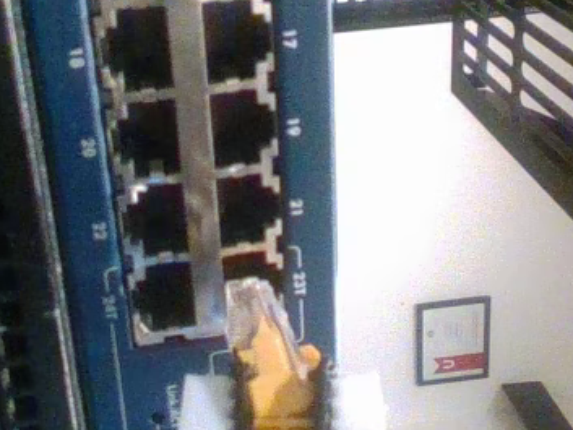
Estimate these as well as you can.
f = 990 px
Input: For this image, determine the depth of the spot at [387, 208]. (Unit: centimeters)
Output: 444.8 cm
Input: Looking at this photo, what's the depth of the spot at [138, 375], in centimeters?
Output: 16.9 cm
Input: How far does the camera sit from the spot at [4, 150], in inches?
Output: 5.4 in
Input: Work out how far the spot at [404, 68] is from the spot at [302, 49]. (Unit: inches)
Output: 155.8 in
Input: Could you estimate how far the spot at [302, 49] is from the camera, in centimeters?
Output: 14.9 cm
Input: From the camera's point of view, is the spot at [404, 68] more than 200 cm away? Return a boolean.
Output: true
